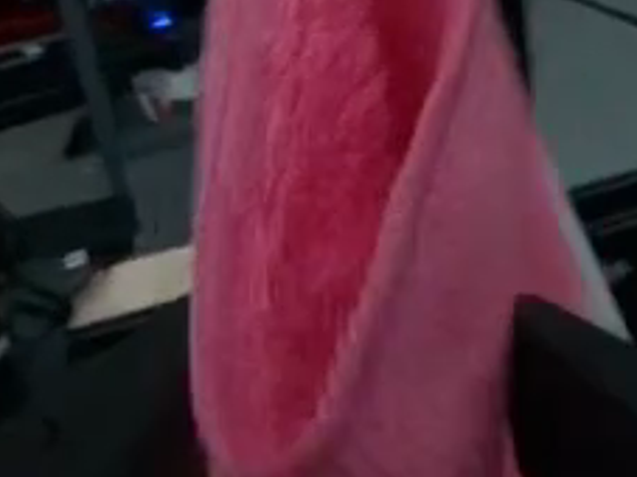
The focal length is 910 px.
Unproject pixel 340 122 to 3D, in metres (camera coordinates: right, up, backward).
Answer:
(0.002, 0.012, -0.095)

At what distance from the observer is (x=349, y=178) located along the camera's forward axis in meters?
0.10

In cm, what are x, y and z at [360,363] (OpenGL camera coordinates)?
(0.4, -1.2, -9.0)

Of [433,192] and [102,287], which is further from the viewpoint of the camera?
[102,287]

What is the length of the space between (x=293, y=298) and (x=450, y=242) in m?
0.02

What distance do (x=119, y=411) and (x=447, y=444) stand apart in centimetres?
3.9

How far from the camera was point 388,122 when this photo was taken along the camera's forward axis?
9.7 centimetres

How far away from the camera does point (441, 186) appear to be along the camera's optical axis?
97 millimetres

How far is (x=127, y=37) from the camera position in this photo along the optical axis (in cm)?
289.6

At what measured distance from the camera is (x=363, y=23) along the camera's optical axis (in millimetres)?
98

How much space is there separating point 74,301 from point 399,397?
2.055ft

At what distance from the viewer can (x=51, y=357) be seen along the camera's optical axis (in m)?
0.59

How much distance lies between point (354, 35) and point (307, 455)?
4.4cm

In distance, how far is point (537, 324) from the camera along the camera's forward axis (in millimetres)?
98

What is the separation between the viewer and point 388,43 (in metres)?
0.10

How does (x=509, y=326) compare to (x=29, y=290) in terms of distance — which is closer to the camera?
(x=509, y=326)

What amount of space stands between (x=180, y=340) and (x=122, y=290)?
2.035 feet

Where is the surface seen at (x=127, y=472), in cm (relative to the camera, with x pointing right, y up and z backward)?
(-1.4, -1.7, -6.7)

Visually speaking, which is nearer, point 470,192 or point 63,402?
point 63,402

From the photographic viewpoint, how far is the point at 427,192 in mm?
95

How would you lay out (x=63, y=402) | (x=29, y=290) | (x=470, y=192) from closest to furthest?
(x=63, y=402), (x=470, y=192), (x=29, y=290)

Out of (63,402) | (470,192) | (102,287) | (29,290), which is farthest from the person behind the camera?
(102,287)
